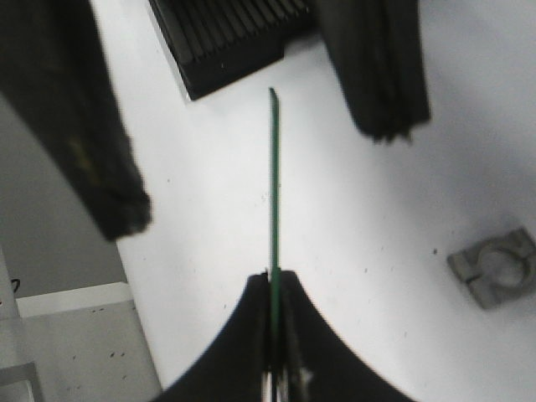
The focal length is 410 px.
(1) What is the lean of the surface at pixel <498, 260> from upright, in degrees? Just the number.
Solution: 81
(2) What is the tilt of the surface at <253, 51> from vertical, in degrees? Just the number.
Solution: 48
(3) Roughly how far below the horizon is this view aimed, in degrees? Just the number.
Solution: 67
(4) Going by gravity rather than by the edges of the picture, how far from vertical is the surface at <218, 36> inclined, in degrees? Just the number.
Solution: 84
